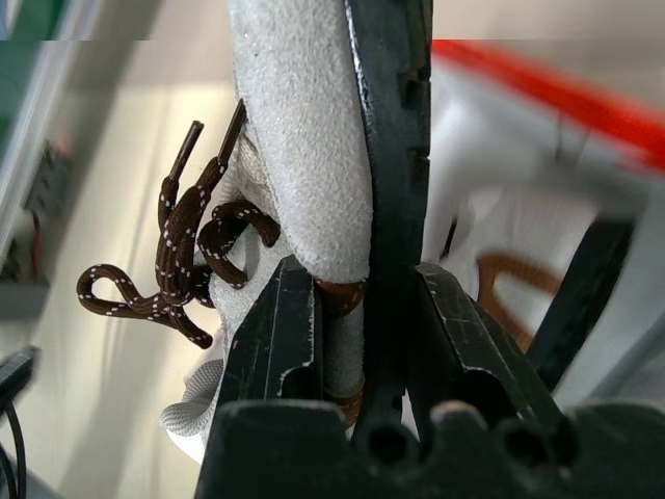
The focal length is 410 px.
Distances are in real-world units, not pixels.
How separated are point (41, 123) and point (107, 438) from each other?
265 millimetres

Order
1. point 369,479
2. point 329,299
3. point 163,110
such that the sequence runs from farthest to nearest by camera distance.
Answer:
point 163,110
point 329,299
point 369,479

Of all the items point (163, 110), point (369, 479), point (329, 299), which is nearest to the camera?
point (369, 479)

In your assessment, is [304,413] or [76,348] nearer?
[304,413]

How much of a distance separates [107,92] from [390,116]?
40.6 centimetres

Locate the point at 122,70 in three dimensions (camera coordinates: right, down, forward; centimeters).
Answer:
(-19.2, -16.4, 38.0)

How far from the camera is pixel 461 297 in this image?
0.247 feet

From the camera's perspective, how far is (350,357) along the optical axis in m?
0.080

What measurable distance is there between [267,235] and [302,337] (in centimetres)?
6.0

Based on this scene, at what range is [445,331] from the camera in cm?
6.7

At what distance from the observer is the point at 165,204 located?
0.424ft

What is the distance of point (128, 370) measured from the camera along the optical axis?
1.099 ft

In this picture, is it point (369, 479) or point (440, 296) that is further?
point (440, 296)

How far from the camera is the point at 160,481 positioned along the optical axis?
305 millimetres

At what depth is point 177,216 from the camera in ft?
0.393

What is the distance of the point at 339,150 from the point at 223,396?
0.135 ft

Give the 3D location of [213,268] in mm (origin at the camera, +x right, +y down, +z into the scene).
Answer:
(-35, 7, 124)

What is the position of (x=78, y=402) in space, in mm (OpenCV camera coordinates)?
(-219, 138, 356)

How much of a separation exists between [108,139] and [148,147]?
5.4 cm

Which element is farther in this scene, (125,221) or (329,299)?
(125,221)

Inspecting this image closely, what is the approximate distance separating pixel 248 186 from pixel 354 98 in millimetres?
64

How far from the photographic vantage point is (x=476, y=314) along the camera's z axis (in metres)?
0.071

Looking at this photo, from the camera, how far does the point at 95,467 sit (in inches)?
13.39
